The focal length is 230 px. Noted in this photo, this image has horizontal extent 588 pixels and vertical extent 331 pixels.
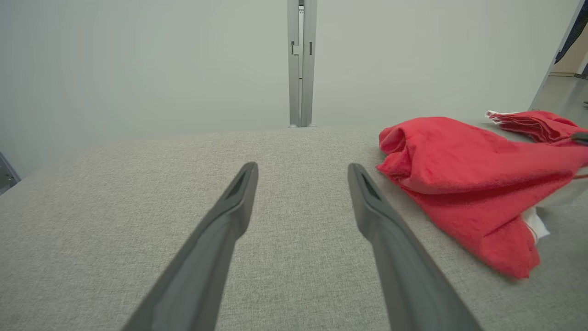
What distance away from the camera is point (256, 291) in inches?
7.35

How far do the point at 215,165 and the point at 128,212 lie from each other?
12.3cm

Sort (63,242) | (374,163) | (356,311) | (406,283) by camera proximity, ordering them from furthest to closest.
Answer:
(374,163), (63,242), (356,311), (406,283)

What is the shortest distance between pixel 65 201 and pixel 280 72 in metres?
0.595

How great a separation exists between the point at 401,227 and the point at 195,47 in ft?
2.387

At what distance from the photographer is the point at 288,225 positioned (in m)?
0.241

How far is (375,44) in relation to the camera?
2.269 ft

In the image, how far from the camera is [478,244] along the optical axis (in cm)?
20.2

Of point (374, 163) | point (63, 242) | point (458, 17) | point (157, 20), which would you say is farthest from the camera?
point (458, 17)

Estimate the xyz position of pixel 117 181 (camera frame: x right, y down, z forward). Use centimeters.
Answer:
(-25.1, 3.4, 31.2)

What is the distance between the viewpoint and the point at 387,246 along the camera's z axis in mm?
75

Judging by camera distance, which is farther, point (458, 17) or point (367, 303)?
point (458, 17)

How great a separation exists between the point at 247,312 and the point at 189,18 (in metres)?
0.700

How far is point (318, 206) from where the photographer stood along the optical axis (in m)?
0.263

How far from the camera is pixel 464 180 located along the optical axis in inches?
8.34

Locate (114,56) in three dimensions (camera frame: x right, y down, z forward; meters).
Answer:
(-0.510, -0.287, 0.613)

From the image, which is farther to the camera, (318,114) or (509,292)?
(318,114)

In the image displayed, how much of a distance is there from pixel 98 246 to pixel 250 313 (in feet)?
0.582

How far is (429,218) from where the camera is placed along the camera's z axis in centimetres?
24.5

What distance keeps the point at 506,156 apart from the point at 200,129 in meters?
0.769

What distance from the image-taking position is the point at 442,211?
224 mm

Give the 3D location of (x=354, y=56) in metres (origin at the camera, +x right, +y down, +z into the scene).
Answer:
(0.192, -0.320, 0.703)

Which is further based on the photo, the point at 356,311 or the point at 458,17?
the point at 458,17
